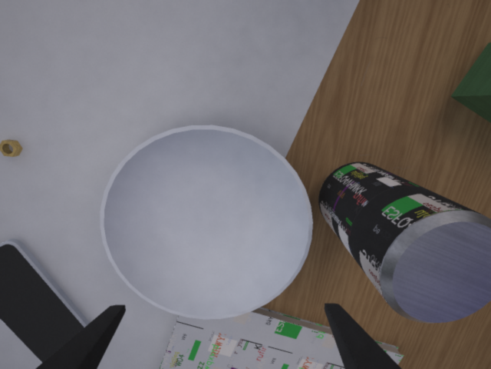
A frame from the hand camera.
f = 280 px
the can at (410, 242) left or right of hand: right
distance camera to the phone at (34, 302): 10.6 inches
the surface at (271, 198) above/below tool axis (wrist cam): up by 0.9 inches
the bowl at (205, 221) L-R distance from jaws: left by 1.0 inches
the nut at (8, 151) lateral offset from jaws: left by 7.4 inches
